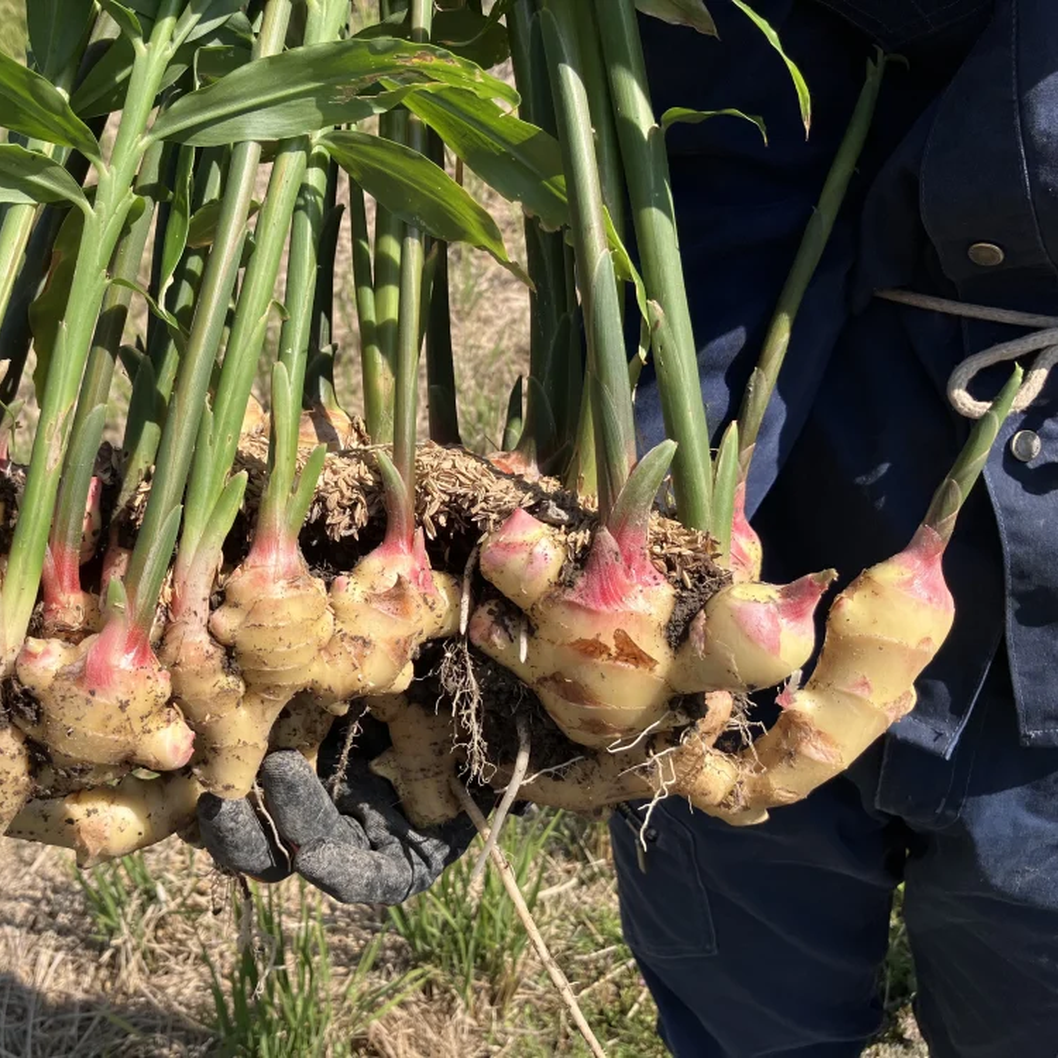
<question>Where along the depth axis is the thin white root at [505, 799], counting from the camera?
A. 28 centimeters
B. 41 centimeters
C. 19 centimeters
D. 61 centimeters</question>
<answer>D</answer>
<question>Depth reading at the spot at [185, 617]?
A. 58 centimeters
B. 22 centimeters
C. 35 centimeters</question>
<answer>A</answer>
<question>What's the depth of the gray work glove in this frame?
A. 33 centimeters
B. 63 centimeters
C. 119 centimeters
D. 18 centimeters</question>
<answer>B</answer>
<question>Can you tell how far the spot at [837, 724] is from the camera?
A. 92 centimeters
B. 59 centimeters
C. 143 centimeters</question>
<answer>B</answer>
